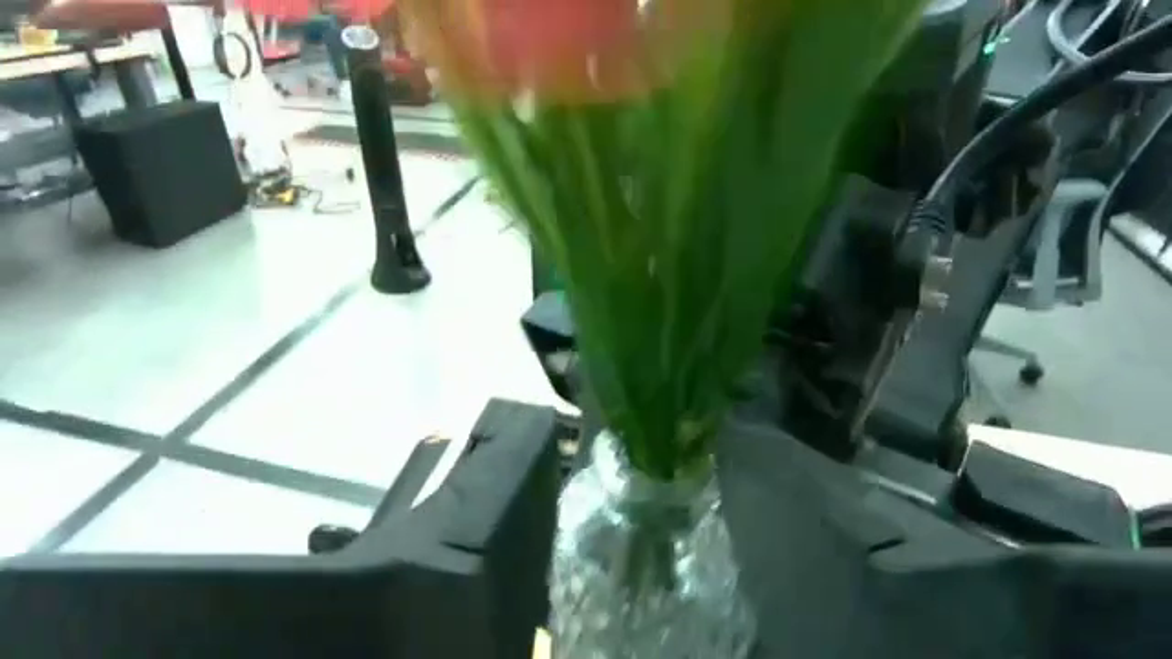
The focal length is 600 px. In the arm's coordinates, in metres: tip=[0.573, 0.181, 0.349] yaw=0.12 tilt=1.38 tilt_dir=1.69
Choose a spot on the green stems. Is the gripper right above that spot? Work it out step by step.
Green stems: pixel (678, 275)
Where the gripper would land: (639, 577)
Error right in the image ≈ 0.007 m
Error up in the image ≈ 0.018 m
Image right, in the arm's axes = (cos(yaw), sin(yaw)) = (cos(0.12), sin(0.12)) = (0.993, 0.120)
Image up, in the arm's axes = (-sin(yaw), cos(yaw)) = (-0.120, 0.993)
Move = error right · image right + error up · image up = 0.007 · (0.993, 0.120) + 0.018 · (-0.120, 0.993) = (0.005, 0.019) m
New position = tip + move = (0.573, 0.181) + (0.005, 0.019) = (0.578, 0.200) m
Distance to move = √(0.005² + 0.019²) = 0.01965 m
Lined up (within 0.02 m)? 0.01965 < 0.02, so yes
